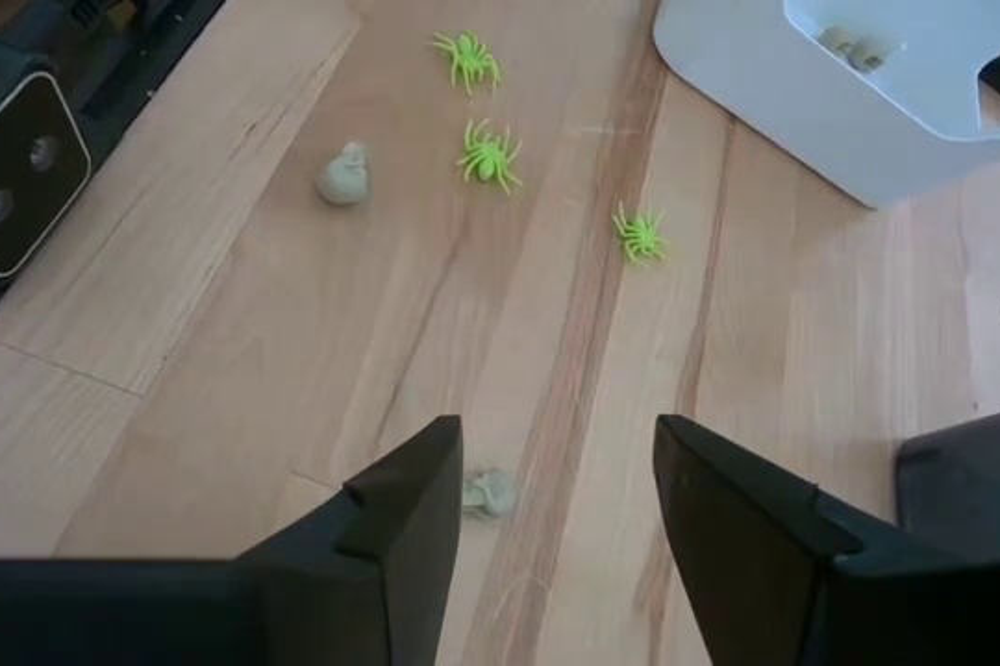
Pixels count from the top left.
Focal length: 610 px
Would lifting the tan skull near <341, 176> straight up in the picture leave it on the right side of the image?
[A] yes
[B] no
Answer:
[B]
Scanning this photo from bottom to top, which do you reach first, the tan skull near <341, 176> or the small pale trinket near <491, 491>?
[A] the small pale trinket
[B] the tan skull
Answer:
[A]
